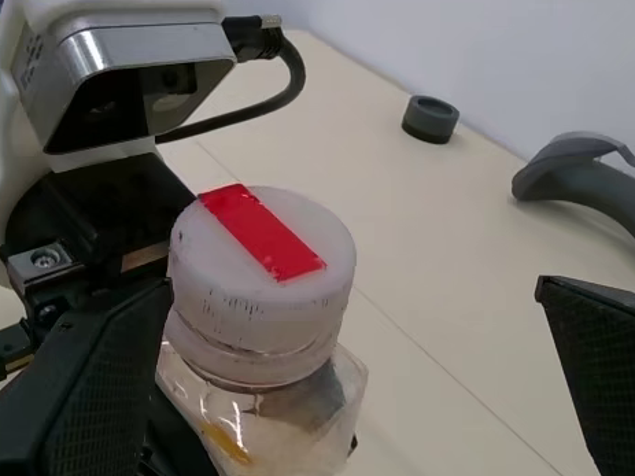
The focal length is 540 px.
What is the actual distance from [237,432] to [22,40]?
0.10 m

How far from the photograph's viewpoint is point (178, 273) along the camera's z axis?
0.11 metres

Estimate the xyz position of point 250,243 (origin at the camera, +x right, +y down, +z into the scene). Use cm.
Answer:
(-1.4, 0.1, 11.6)

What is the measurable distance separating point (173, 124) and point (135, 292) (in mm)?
71

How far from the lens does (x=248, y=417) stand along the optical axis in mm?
116

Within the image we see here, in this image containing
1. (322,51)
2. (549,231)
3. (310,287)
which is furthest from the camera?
(322,51)

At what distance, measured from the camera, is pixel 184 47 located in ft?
0.38

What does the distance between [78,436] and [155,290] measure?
1.34 inches

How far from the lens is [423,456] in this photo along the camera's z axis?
28.8 cm

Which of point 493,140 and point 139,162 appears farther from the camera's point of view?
point 493,140

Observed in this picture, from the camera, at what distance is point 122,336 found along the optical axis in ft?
0.26

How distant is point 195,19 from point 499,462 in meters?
0.28

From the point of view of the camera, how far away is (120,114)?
12.5 centimetres

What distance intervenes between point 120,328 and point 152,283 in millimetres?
18

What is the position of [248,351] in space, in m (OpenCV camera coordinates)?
(-0.014, 0.023, 0.110)

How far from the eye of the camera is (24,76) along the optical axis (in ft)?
0.38

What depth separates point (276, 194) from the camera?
0.444ft

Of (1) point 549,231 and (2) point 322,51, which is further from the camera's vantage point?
(2) point 322,51

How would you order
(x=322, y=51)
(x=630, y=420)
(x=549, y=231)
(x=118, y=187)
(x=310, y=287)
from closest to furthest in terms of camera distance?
1. (x=630, y=420)
2. (x=310, y=287)
3. (x=118, y=187)
4. (x=549, y=231)
5. (x=322, y=51)

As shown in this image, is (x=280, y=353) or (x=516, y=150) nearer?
(x=280, y=353)

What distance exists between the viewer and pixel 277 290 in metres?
0.10

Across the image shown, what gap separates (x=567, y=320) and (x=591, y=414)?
16 mm

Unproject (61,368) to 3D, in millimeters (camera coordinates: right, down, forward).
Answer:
(-32, 16, 66)
